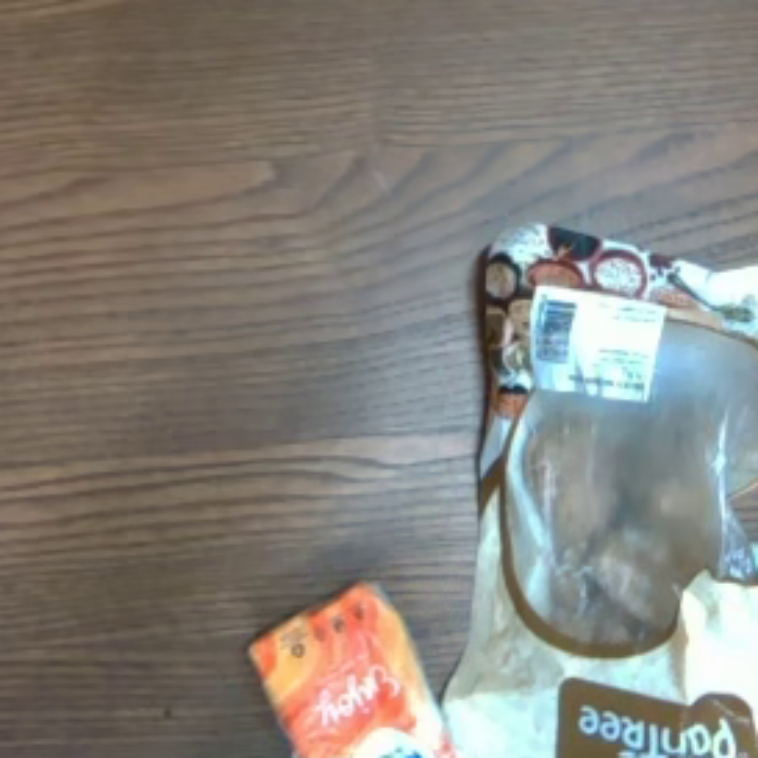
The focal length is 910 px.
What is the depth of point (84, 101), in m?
0.40
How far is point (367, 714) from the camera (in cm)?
31.9
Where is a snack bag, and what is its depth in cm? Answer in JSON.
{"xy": [681, 373], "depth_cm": 31.0}
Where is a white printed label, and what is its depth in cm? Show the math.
Location: (595, 331)
Edges: (530, 336), (657, 353)
Span in the image = √((657 − 530)² + (353 − 336)²) = 128 px
Actual span ≈ 4.7 cm
Distance = focal length × actual span / span in the image = 910 × 4.7 / 128 = 33.4 cm
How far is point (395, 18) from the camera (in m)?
0.41
